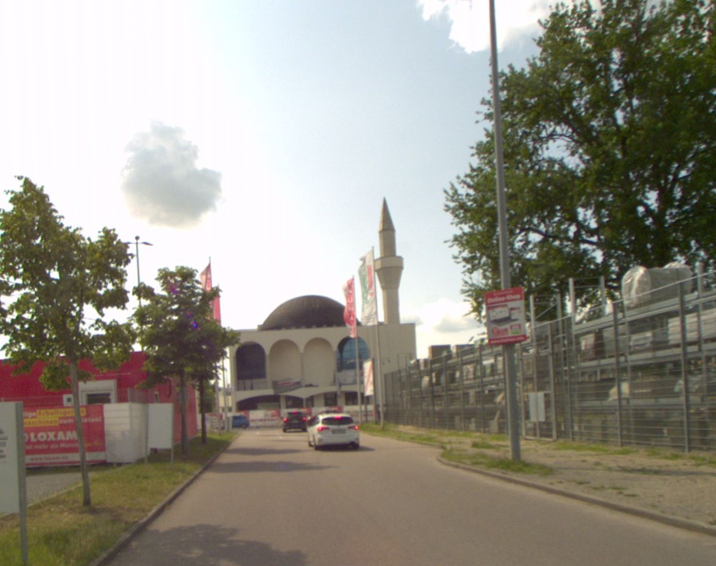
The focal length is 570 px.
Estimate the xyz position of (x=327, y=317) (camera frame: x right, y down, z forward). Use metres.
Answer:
(-4.43, 4.42, 75.16)

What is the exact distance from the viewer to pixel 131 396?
1585 cm

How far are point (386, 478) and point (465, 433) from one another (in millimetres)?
16157

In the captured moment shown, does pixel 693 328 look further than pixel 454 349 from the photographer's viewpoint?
No

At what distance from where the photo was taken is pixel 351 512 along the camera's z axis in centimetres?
886

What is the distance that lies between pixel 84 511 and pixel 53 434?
9054 mm

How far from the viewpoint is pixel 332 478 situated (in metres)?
13.3

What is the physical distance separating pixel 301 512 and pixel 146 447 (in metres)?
10.2

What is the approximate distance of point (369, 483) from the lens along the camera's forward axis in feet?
40.7

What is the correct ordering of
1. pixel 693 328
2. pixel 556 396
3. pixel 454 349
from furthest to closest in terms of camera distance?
pixel 454 349 → pixel 556 396 → pixel 693 328

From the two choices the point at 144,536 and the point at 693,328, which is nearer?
the point at 144,536

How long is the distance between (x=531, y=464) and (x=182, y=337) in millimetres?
11376

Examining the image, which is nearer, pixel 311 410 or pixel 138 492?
pixel 138 492

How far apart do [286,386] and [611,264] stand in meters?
47.3

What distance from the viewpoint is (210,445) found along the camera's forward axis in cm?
2513

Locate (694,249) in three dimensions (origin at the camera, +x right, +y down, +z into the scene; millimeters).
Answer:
(16537, -1238, 34033)

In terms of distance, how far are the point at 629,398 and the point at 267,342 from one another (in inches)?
2254

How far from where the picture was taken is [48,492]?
1091cm

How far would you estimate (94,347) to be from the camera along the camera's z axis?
8.09 m

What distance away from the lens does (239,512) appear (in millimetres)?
8866

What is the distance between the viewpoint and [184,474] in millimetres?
13404

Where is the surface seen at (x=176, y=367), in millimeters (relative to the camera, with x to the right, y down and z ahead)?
(-5906, 2588, 17669)

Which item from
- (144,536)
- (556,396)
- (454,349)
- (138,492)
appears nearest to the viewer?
(144,536)
